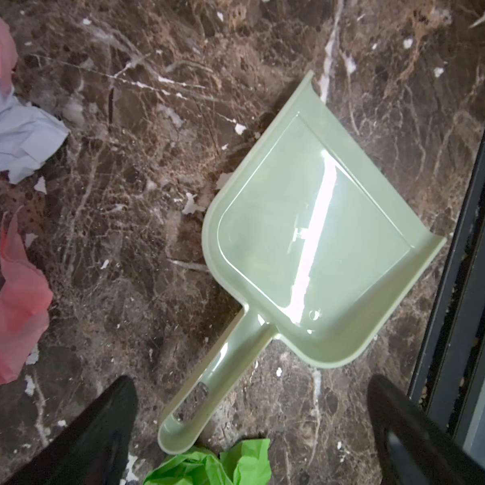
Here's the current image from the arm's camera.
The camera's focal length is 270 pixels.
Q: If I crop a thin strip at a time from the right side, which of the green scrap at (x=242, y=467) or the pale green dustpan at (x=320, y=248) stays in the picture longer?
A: The green scrap
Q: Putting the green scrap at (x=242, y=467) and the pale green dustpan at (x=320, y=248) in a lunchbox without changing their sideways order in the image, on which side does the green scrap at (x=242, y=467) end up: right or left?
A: Left
